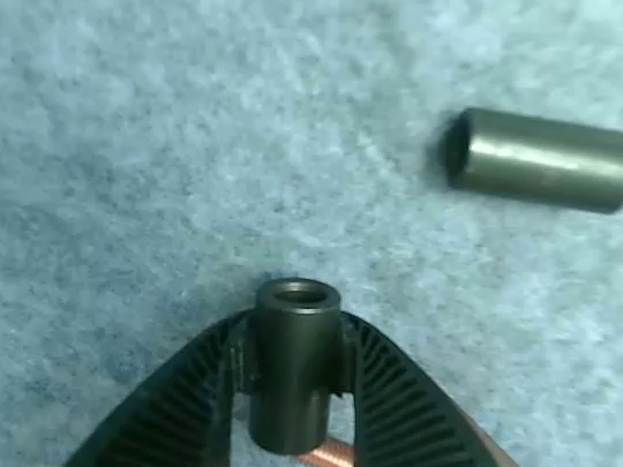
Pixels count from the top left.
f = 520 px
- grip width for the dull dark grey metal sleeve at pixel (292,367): 1.6 centimetres
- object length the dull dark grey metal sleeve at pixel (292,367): 3.8 centimetres
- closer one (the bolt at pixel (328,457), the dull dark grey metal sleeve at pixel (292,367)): the dull dark grey metal sleeve
